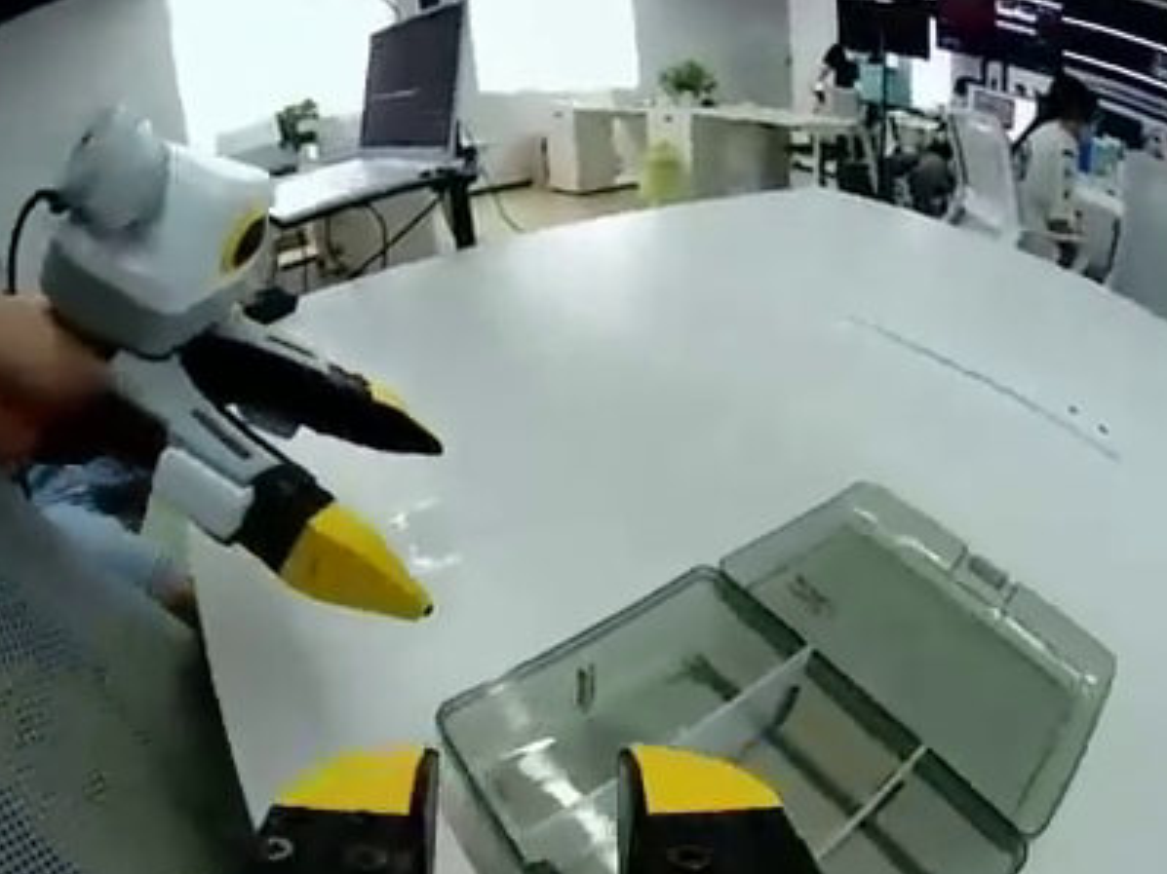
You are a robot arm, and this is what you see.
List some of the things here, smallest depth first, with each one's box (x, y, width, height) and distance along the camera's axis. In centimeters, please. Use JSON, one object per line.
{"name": "black computer monitor", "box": [360, 3, 105, 149], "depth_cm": 78.7}
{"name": "laptop", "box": [272, 3, 193, 222], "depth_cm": 83.6}
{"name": "gray mesh chair", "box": [948, 108, 76, 138], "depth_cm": 152.0}
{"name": "green potted plant", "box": [275, 99, 44, 59], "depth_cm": 241.2}
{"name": "green potted plant", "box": [658, 58, 59, 47], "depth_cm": 370.0}
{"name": "white desk", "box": [547, 102, 102, 91], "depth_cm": 426.7}

